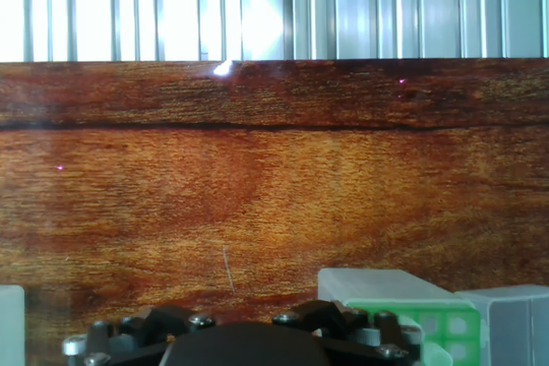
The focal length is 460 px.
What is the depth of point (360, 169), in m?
0.43
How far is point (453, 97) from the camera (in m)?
0.43
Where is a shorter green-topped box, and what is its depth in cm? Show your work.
Position in the image: (374, 290)
Endpoints: (320, 273), (479, 348)
Size in the image = sqrt((479 - 320)^2 + (348 - 273)^2) = 176 px
Physical size ≈ 14.1 cm
Distance from the camera = focal length * physical size / size in the image = 460 * 14.1 / 176 = 36.9 cm
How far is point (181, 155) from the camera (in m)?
0.42
